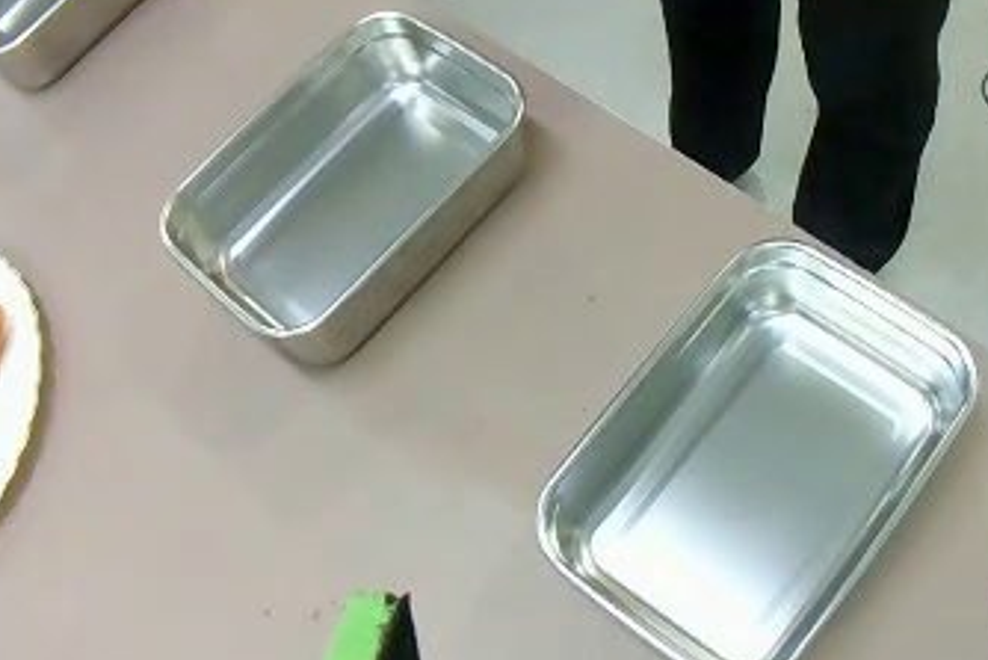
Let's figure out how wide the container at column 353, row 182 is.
~19.3 cm
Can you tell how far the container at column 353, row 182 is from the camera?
~58.9 cm
